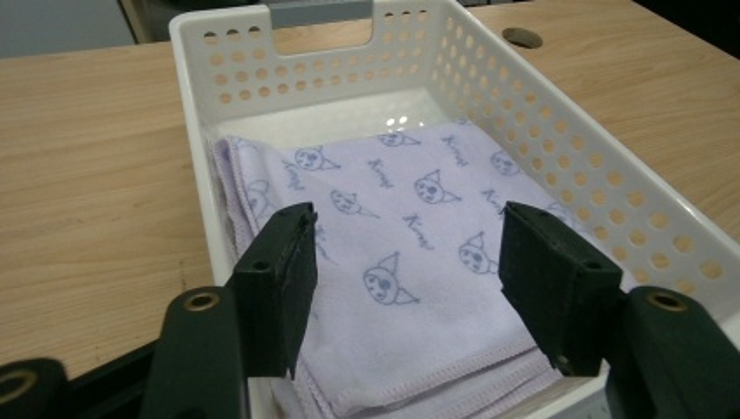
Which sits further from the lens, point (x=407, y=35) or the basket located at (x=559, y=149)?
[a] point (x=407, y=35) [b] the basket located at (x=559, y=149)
[a]
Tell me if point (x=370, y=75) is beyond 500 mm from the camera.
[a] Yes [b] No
[b]
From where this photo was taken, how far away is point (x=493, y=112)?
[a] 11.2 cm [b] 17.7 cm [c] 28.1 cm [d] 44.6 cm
[c]
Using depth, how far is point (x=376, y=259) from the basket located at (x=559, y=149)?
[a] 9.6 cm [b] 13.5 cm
[b]
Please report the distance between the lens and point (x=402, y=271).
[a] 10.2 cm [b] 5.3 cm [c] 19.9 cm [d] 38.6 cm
[c]
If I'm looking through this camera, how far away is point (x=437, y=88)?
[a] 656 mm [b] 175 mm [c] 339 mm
[c]
